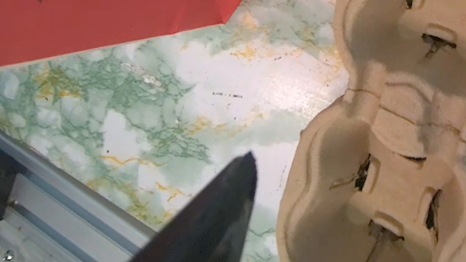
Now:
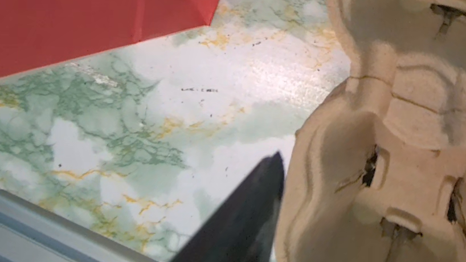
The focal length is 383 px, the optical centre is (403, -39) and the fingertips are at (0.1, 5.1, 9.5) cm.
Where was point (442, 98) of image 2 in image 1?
[420, 112]
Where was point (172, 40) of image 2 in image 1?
[209, 49]
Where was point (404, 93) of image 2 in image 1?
[389, 105]
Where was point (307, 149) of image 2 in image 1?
[308, 147]
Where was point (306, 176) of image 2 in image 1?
[306, 170]
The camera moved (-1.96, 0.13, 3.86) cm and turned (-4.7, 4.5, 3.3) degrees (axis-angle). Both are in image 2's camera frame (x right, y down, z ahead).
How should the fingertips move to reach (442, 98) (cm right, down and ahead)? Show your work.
Match in image 1: (420, 112)
Lens distortion: small
With the camera's turn undone = (420, 112) rotated by (4.7, -4.5, -3.3) degrees = (397, 76)
Disparity in x = 397 - 442 = -45 px
Pixels from centre = 397 - 403 = -6 px
Depth = (focal length * move right - pixels from centre * move ahead) / disparity = (383 * (-1.96) - (-6) * 3.86) / (-45) = (-750.68 - (-23.16)) / (-45) = -727.52 / (-45) = 16.2 cm
Right of the camera ≈ 1.7 cm
Down from the camera ≈ 5.4 cm
Offset = (right, down, depth) - fingertips = (1.7, 5.4, 16.2) - (0.1, 5.1, 9.5) = (1.6, 0.3, 6.7) cm
Is that point where the fingertips would close? no
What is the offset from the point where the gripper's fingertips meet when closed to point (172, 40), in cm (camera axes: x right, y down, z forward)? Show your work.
Match in image 1: (209, 49)
Lens distortion: small
With the camera's turn undone = (209, 49) rotated by (4.7, -4.5, -3.3) degrees = (178, 32)
Disparity in y = 32 - 40 = -8 px, too small to triangulate
Depth ≈ 25.7 cm
Right of the camera ≈ -15.6 cm
Down from the camera ≈ 4.9 cm
Offset = (right, down, depth) - fingertips = (-15.6, 4.9, 25.7) - (0.1, 5.1, 9.5) = (-15.7, -0.2, 16.2) cm
Is that point where the fingertips would close? no
